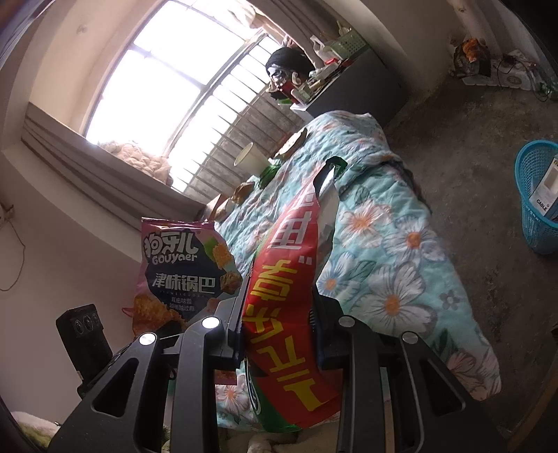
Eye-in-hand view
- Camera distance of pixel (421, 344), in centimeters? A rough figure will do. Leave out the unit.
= 6
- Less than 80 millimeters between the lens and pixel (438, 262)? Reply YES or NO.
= NO
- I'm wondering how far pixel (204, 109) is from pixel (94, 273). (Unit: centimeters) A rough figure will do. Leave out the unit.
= 199
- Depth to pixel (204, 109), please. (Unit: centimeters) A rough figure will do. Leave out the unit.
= 206
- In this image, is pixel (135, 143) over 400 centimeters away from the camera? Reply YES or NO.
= NO
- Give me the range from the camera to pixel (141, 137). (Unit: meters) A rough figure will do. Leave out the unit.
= 2.09
